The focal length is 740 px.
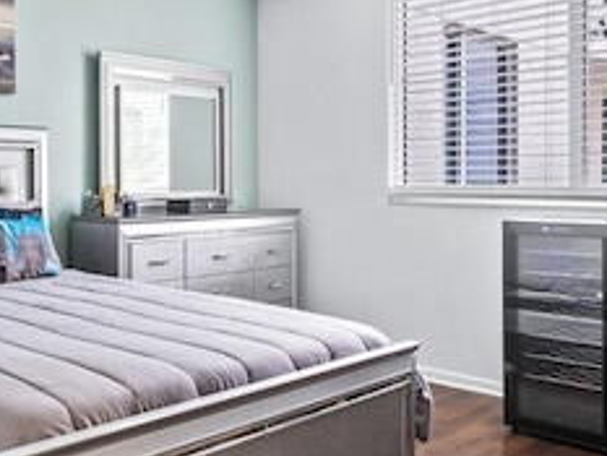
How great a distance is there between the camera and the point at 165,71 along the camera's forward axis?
4.83 metres

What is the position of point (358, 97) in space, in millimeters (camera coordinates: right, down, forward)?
(320, -878, 5182)

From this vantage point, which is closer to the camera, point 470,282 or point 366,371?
point 366,371

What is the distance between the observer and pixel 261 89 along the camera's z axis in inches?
223

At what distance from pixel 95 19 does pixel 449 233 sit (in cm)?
251

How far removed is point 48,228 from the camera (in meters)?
3.81

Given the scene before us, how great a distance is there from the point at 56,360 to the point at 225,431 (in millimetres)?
493

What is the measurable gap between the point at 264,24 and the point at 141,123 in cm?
143

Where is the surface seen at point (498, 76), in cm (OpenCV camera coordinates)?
(107, -90, 475)

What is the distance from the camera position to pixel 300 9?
5408mm

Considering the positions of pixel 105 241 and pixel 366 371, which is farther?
pixel 105 241

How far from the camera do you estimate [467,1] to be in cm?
480

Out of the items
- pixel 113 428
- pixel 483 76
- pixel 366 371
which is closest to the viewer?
pixel 113 428

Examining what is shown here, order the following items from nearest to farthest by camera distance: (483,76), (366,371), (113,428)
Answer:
1. (113,428)
2. (366,371)
3. (483,76)

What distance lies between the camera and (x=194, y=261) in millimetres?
4502

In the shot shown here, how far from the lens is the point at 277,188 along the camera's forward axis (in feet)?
18.4

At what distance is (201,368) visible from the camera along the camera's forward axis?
2066 mm

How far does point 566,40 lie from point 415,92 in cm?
90

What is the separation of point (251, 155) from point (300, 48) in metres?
0.86

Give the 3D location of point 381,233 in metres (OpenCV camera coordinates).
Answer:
(0.45, 0.02, 5.14)

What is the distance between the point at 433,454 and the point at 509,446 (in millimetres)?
400

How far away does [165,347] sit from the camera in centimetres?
220

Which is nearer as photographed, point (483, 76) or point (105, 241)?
point (105, 241)
